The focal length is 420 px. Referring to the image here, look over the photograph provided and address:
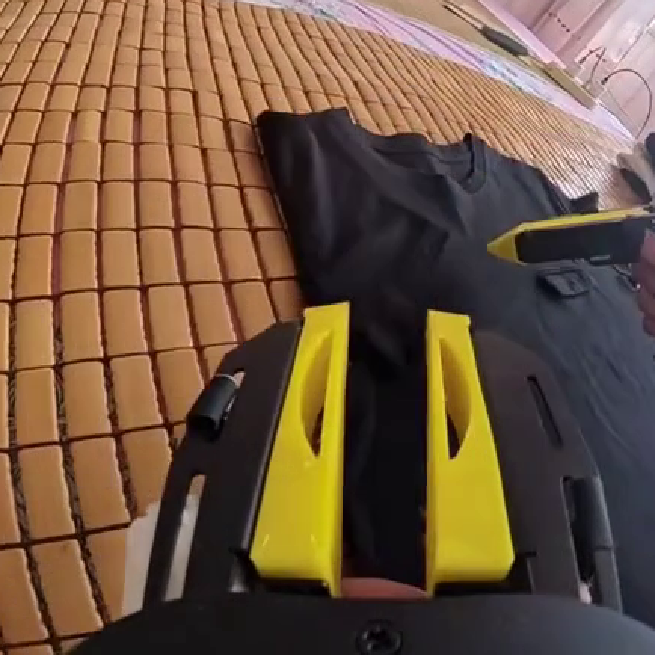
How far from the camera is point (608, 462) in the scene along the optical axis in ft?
0.93

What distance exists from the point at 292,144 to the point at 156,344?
7.55 inches

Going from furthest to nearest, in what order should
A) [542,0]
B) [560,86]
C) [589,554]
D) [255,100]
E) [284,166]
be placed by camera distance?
[542,0], [560,86], [255,100], [284,166], [589,554]

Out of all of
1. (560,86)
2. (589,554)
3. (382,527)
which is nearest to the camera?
(589,554)

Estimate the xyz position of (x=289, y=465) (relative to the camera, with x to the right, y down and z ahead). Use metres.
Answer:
(-0.008, 0.026, 0.078)

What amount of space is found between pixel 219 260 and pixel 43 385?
0.411ft

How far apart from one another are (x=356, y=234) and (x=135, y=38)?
31.9 cm

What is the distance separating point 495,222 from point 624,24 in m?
1.89

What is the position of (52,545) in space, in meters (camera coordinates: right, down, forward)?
(-0.119, 0.091, 0.149)

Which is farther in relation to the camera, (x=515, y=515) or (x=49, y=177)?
(x=49, y=177)

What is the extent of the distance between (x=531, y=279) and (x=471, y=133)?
0.731 feet

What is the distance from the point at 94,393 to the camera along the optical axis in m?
0.19

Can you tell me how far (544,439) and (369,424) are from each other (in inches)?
6.35

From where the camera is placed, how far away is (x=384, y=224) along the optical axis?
13.05 inches

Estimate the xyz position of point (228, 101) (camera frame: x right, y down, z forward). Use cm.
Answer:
(-9.5, -20.0, 34.9)

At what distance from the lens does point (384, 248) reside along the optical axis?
31.7cm

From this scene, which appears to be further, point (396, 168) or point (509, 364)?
point (396, 168)

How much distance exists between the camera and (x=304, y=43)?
48.3cm

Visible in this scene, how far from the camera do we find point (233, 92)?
360 mm

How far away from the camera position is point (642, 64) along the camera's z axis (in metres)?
1.35

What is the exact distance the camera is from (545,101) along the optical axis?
2.653 feet

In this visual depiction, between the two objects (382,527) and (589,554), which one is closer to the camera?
(589,554)

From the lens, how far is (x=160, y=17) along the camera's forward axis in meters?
0.40
